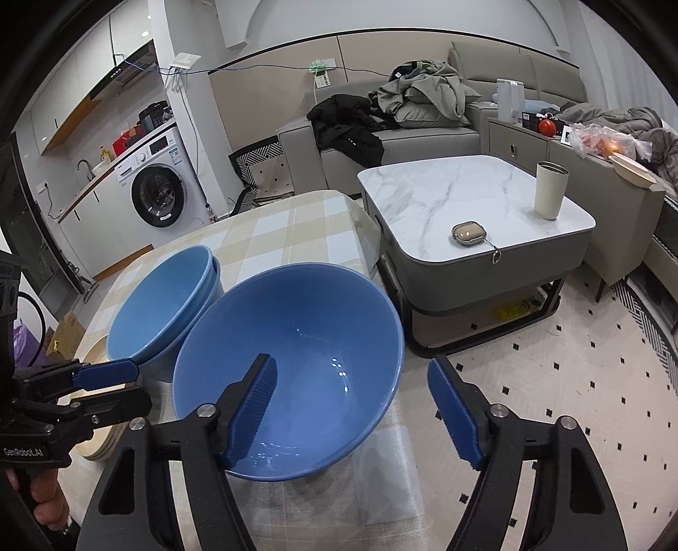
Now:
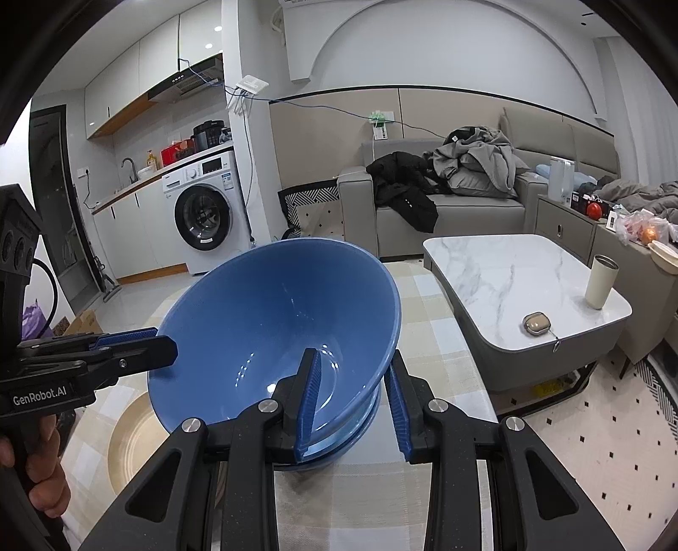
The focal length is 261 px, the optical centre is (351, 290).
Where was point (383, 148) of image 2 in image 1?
[325, 94]
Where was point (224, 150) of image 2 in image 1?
[168, 127]
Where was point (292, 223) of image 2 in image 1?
[247, 183]
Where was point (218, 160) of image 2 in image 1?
[164, 138]
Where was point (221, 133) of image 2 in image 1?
[163, 113]
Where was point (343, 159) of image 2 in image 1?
[288, 111]
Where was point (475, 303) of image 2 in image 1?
[400, 221]
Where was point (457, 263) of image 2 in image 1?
[388, 187]
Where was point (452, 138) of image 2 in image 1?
[396, 75]
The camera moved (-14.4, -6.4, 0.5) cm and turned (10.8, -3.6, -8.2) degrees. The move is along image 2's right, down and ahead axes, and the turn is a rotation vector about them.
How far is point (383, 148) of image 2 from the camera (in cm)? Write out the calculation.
In image 1: (325, 94)
Lens distortion: too large to triangulate
Depth by eye ≈ 186.1 cm
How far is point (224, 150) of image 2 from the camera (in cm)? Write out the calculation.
In image 1: (168, 127)
Lens distortion: too large to triangulate
Depth by eye ≈ 152.0 cm
